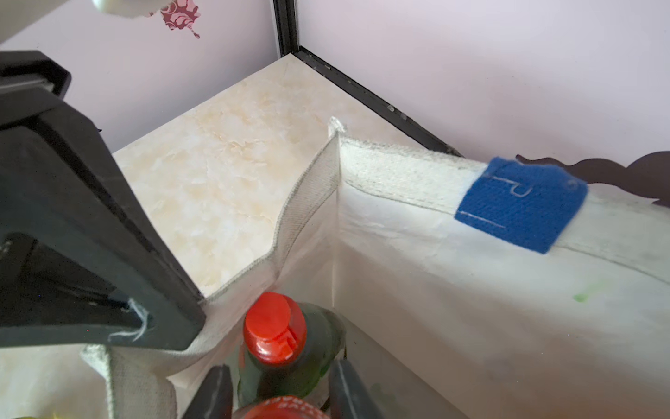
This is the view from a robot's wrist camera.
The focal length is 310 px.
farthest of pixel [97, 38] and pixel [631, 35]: pixel [97, 38]
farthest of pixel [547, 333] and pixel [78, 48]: pixel [78, 48]
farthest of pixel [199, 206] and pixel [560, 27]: pixel [199, 206]
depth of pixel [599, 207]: 15 cm
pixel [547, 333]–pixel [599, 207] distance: 9 cm
